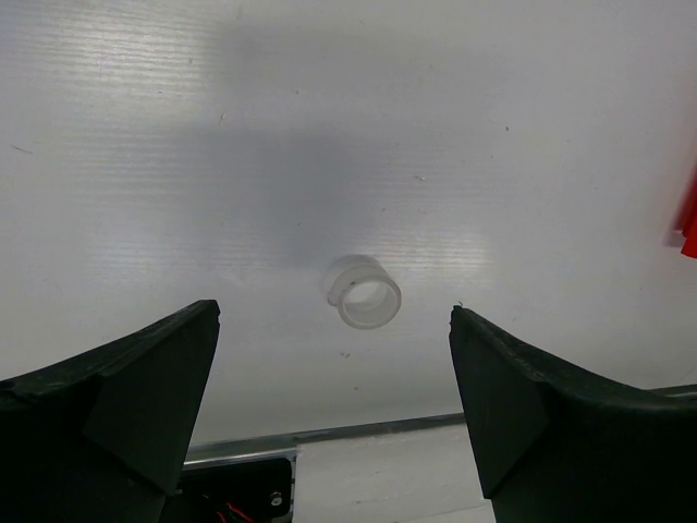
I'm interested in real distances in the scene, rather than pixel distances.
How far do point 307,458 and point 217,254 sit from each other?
0.727ft

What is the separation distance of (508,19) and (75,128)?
28.6cm

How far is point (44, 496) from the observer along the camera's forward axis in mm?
68

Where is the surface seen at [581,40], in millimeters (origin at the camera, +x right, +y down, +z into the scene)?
(169, -163, 307)

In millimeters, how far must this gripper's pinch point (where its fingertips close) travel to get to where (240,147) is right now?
173

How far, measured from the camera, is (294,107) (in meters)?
0.28

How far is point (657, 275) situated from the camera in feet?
1.40

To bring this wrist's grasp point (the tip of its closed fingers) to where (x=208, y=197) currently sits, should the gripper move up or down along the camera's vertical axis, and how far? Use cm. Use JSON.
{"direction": "up", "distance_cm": 6.2}

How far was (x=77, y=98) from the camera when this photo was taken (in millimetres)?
245

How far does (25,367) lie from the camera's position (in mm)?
304

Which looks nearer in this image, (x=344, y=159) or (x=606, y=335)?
(x=344, y=159)

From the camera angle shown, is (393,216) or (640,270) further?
(640,270)

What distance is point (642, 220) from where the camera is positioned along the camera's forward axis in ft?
1.29

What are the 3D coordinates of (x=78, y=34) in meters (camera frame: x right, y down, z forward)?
(-0.149, -0.128, 0.234)

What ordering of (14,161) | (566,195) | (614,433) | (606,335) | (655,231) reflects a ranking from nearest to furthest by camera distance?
(614,433)
(14,161)
(566,195)
(655,231)
(606,335)

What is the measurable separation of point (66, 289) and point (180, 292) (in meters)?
0.07

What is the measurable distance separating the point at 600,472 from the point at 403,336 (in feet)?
1.04

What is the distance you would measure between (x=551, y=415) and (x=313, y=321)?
0.28 meters

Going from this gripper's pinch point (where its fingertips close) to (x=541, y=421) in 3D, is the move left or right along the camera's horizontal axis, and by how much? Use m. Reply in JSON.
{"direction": "right", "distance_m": 0.042}

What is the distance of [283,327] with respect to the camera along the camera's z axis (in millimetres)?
343

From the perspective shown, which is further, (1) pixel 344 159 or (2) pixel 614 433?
(1) pixel 344 159

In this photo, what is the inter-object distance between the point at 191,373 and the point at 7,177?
0.22m

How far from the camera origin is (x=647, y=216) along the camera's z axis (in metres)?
0.39

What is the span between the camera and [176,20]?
0.24 m

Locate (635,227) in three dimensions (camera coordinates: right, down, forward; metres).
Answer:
(0.266, -0.036, 0.393)

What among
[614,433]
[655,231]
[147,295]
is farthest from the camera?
[655,231]

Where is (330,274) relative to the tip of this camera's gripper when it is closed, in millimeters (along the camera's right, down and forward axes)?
(-8, -10, 184)
